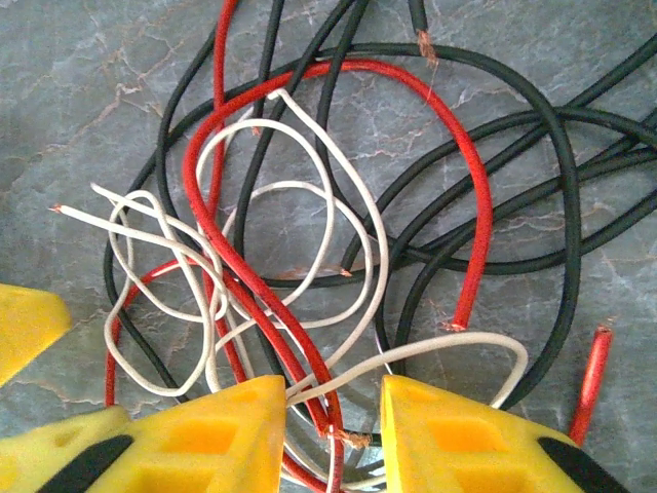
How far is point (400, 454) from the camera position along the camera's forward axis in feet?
0.227

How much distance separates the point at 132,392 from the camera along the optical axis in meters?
0.154

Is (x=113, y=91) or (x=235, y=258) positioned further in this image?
(x=113, y=91)

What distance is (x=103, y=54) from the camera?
6.57 inches

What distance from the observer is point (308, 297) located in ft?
0.413

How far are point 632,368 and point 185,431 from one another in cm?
9.8

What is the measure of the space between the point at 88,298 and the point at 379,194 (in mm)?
130

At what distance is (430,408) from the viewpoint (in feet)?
0.240

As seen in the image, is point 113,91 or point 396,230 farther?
point 113,91

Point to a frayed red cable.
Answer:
(482,206)

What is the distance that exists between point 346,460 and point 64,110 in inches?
7.22

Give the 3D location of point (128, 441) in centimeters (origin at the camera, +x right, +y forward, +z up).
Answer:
(-3.2, 6.2, -3.1)

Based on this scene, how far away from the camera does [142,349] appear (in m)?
0.145

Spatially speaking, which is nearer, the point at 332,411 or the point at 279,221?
the point at 332,411

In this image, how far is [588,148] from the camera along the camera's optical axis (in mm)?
97

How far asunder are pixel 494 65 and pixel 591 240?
0.164 feet

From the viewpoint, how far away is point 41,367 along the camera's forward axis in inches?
6.94

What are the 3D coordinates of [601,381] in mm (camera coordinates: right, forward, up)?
(64, 95, -33)
